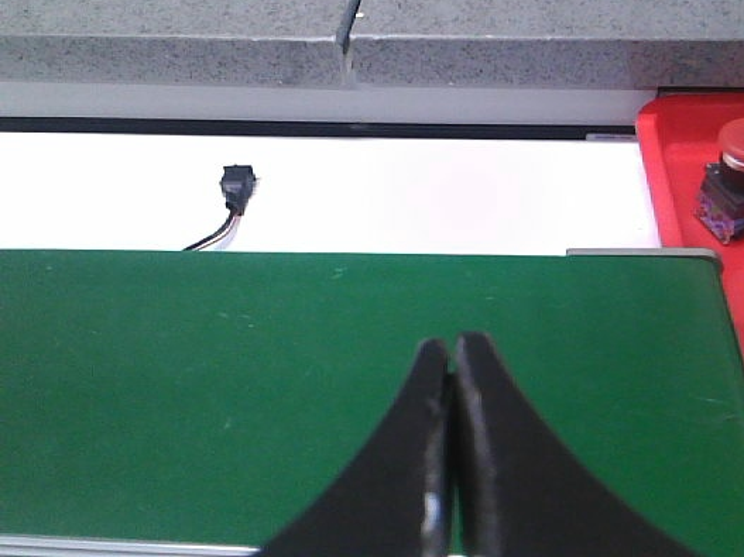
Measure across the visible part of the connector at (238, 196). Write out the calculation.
True span ≈ 3.7 cm
Edges: (238, 165), (238, 215)
Span in the image = 215 - 165 = 50 px
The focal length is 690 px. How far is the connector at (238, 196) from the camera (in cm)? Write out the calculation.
Distance = focal length * true span / span in the image = 690 * 3.7 / 50 = 51.1 cm
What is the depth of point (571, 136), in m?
0.541
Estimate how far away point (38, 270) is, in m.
0.368
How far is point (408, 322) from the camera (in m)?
0.336
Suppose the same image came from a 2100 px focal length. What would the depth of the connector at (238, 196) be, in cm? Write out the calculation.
Distance = focal length * true span / span in the image = 2100 * 3.7 / 50 = 155.4 cm
